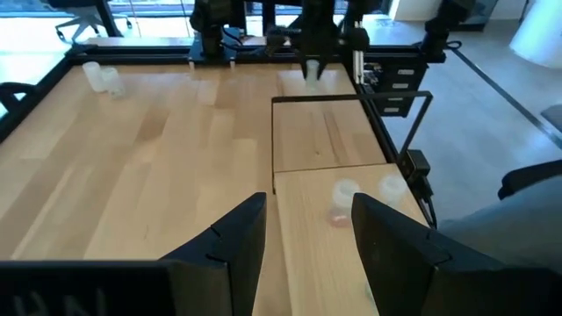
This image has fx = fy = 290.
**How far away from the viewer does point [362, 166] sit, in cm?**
45.6 cm.

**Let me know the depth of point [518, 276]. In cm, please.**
3.9 cm.

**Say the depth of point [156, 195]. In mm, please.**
458 mm.

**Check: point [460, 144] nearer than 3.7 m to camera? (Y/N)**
Y.

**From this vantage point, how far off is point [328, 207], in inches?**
15.7 in.

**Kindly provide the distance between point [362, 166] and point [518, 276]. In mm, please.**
428 mm.

